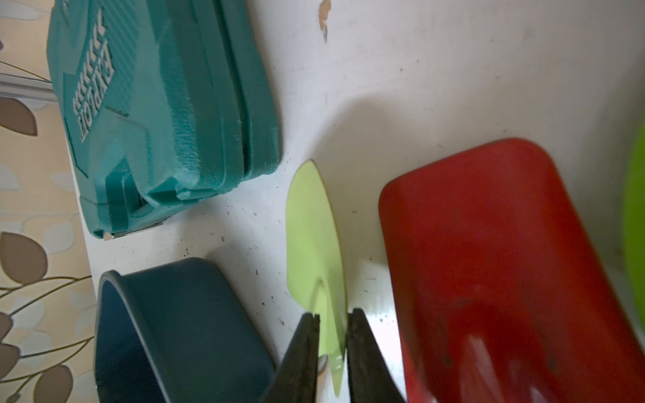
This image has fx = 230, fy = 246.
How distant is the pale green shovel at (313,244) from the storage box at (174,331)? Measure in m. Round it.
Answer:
0.11 m.
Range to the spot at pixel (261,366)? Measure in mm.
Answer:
157 mm.
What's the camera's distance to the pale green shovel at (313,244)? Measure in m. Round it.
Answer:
0.11 m.
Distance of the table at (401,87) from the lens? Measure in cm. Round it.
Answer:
10 cm.
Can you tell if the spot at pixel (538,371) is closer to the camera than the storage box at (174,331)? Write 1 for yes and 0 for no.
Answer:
1
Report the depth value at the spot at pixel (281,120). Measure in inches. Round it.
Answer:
5 in.
